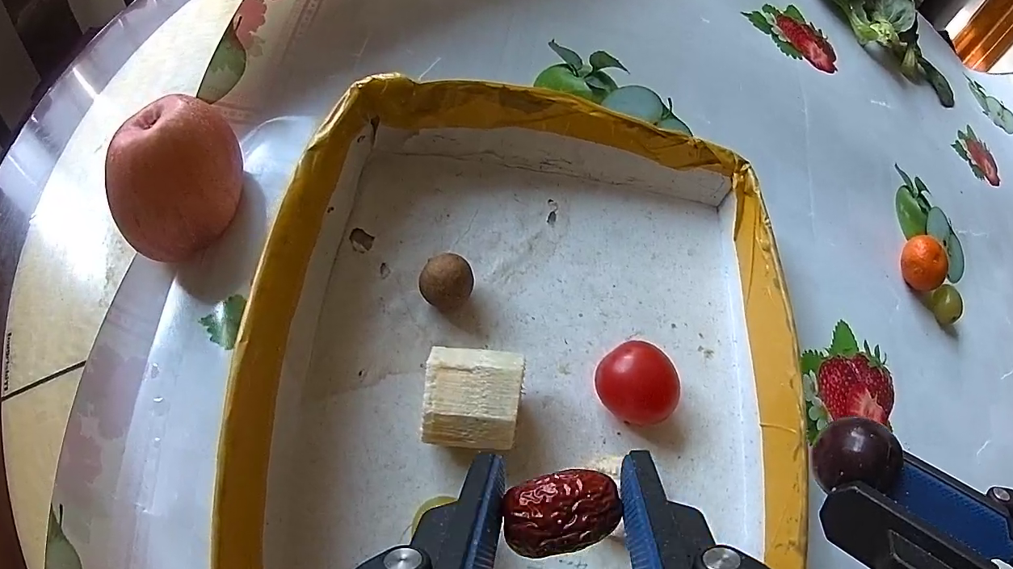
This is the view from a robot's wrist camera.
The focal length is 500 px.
Input: width check, the pale cut block vs 20 mm: is it wider
Return a boolean.
Output: true
Input: Grasp planning: width of the small brown round fruit located at (447, 276) (millimeters)? Digits only.
Output: 21
Input: How long would a straight line from the wrinkled red date located at (560, 512) to the pale cut block located at (470, 388) be (millimeters)? Digits only.
Output: 64
